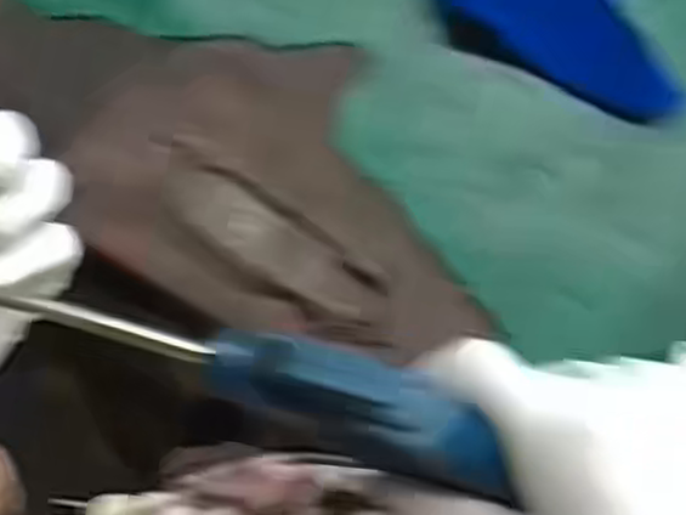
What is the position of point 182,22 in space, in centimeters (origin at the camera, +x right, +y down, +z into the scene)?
(-9.3, -13.6, 53.7)

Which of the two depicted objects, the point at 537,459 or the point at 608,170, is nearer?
the point at 537,459

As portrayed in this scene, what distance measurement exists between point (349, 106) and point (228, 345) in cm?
31.1

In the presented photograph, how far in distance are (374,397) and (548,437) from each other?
45 mm

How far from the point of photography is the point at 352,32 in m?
0.538

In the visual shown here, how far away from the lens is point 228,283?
528 mm

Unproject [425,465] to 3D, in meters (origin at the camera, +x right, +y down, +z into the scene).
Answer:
(0.022, 0.056, 0.263)

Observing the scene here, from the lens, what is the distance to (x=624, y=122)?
0.548 m

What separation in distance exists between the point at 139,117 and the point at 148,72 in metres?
0.027

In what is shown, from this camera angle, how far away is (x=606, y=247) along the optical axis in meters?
0.530

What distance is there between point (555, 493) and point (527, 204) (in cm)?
29.8

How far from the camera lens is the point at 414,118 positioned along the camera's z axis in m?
0.526

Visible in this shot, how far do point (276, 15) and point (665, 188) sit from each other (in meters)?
0.238

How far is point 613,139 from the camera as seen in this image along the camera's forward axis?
1.788 feet

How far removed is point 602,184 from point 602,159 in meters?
0.014

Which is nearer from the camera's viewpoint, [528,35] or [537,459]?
[537,459]

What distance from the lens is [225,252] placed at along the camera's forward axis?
1.708 ft

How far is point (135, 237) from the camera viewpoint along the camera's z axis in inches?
21.86

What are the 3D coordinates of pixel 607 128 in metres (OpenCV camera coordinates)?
(0.147, -0.073, 0.546)

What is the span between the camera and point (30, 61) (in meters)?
0.526
